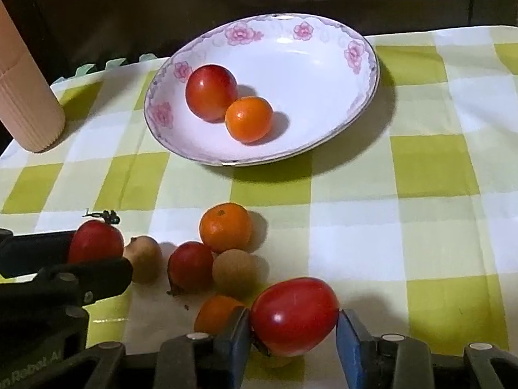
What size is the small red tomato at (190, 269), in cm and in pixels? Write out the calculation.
Actual size: about 3.2 cm
Opposite edges: (190, 241), (190, 294)
Apparent size = 294 - 241 = 53 px
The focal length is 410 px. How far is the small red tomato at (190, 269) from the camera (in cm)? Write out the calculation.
Distance from the camera = focal length * actual size / apparent size = 410 * 3.2 / 53 = 24.8 cm
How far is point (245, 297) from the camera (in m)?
0.238
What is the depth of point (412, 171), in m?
0.270
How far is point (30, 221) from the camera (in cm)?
29.6
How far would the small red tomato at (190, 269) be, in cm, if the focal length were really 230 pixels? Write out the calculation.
Distance from the camera = focal length * actual size / apparent size = 230 * 3.2 / 53 = 13.9 cm
